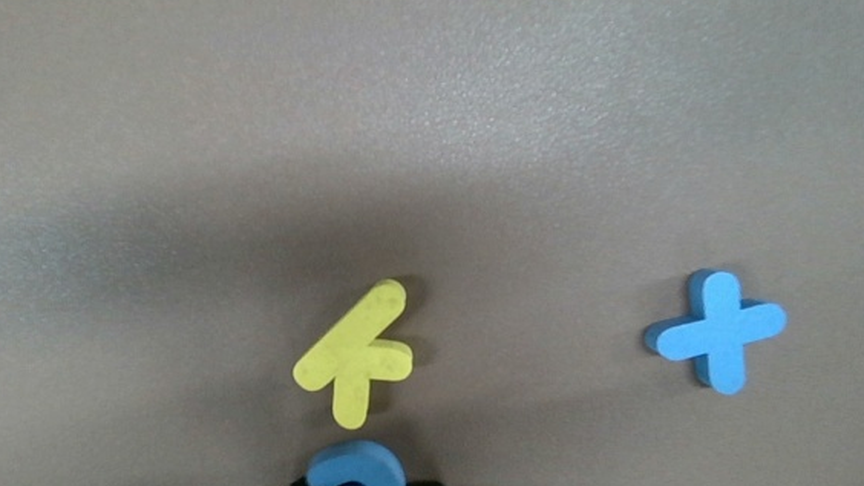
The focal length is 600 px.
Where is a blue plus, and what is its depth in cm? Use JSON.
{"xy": [725, 321], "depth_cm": 13.7}
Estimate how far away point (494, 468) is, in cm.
15.2
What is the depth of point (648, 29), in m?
0.131
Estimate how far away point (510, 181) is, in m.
0.138
